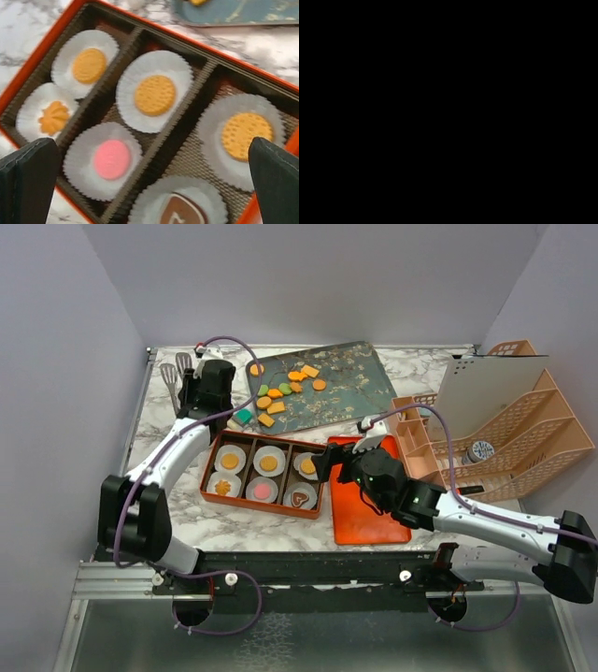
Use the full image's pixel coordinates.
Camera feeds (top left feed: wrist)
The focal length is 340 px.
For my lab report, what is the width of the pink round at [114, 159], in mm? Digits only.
45
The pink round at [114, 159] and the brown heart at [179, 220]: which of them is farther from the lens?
pink round
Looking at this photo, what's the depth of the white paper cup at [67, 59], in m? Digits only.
0.448
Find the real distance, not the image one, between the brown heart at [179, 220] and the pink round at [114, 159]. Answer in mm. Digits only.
102
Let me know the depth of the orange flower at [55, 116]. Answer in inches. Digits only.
16.7
